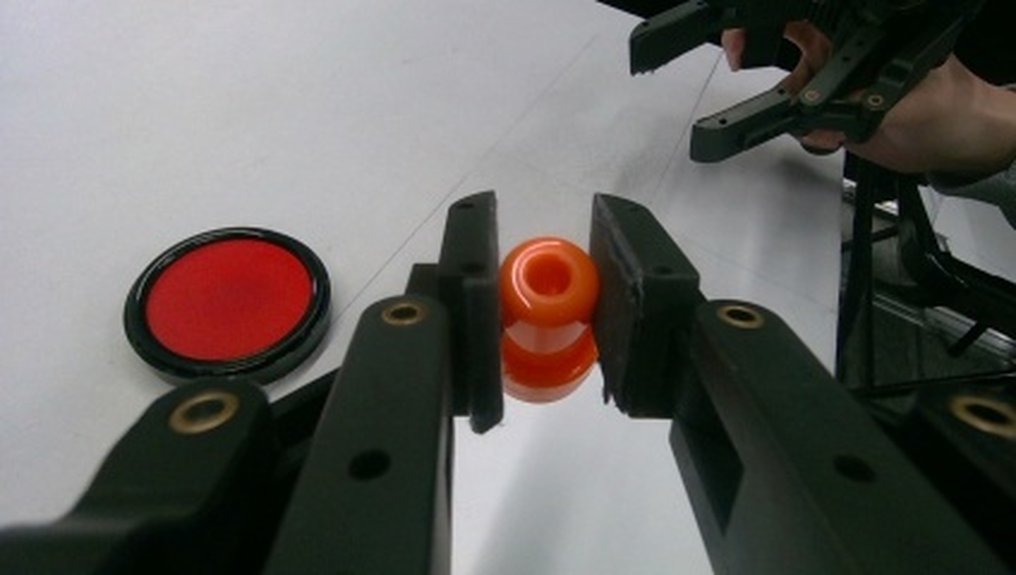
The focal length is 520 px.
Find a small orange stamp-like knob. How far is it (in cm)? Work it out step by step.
Location: (547, 269)
Edges: (548, 238), (548, 401)
Size in pixels = 401 - 238 = 163 px
Actual size ≈ 3.5 cm
Depth = focal length · actual size / size in pixels = 520 · 3.5 / 163 = 11.2 cm
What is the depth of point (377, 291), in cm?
21.8
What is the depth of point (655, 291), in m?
0.082
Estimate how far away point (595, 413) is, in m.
0.201
